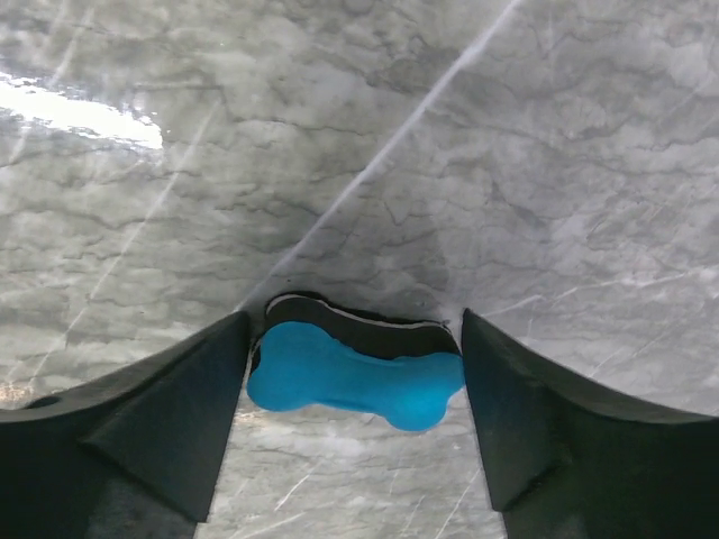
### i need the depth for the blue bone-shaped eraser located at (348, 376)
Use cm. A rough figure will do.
Around 14 cm.

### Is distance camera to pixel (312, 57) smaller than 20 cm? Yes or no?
yes

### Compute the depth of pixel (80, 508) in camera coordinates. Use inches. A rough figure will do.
It's about 3 in away.

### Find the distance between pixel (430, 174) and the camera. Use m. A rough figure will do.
It's roughly 0.13 m from the lens.

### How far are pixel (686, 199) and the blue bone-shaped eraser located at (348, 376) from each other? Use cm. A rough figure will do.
roughly 13 cm

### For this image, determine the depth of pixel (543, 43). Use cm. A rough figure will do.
Roughly 12 cm from the viewpoint.

